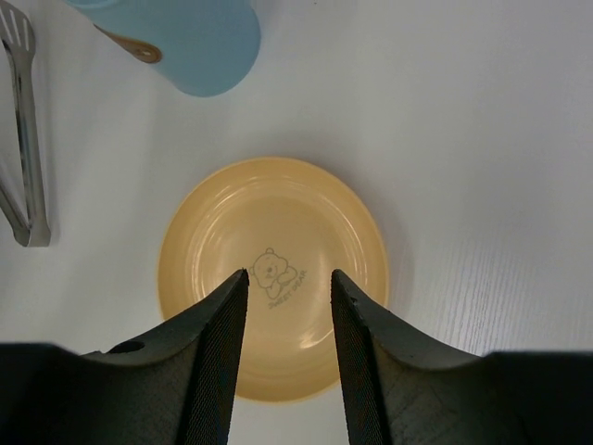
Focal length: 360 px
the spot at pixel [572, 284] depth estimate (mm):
261
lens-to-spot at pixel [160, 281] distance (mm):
319
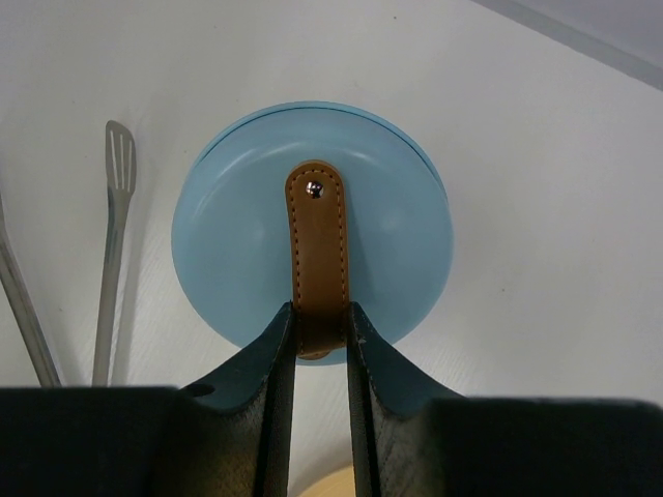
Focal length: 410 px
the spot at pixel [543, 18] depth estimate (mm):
360
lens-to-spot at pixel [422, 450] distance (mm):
31
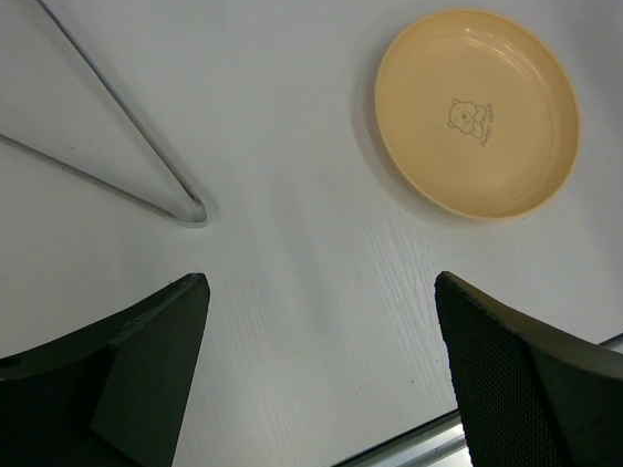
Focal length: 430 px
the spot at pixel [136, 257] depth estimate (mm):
335
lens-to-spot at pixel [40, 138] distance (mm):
337
